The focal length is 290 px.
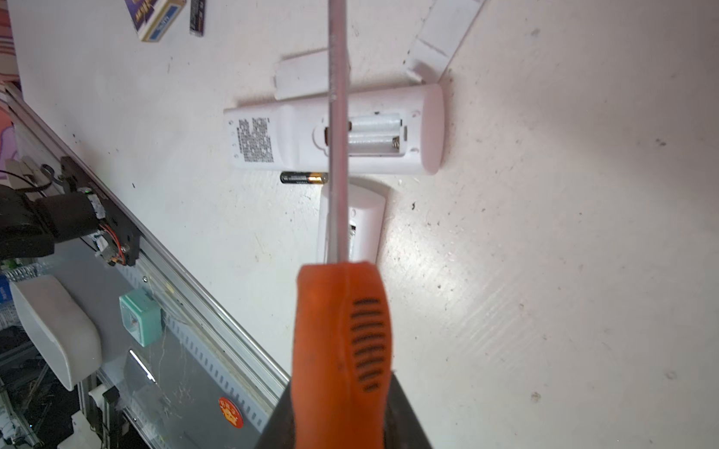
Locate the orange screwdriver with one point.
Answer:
(338, 324)

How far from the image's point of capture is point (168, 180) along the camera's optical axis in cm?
33.0

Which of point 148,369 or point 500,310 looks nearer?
point 500,310

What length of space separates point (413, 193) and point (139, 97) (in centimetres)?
32.7

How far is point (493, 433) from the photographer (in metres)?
0.227

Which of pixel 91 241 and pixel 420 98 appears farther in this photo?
pixel 91 241

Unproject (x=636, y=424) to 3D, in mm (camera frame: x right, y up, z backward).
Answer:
(163, -110, -182)

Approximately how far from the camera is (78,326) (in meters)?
0.571

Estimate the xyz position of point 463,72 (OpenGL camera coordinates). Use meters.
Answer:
(0.059, 0.082, -0.171)

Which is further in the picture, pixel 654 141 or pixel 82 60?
pixel 82 60

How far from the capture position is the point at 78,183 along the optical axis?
429mm

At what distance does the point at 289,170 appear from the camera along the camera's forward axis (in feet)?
0.741

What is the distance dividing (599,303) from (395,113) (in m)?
0.154

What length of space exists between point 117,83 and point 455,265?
41.3cm

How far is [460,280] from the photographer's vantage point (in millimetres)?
205

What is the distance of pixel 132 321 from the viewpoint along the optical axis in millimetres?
408

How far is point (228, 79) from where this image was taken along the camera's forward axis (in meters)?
0.248

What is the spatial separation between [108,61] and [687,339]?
21.37 inches
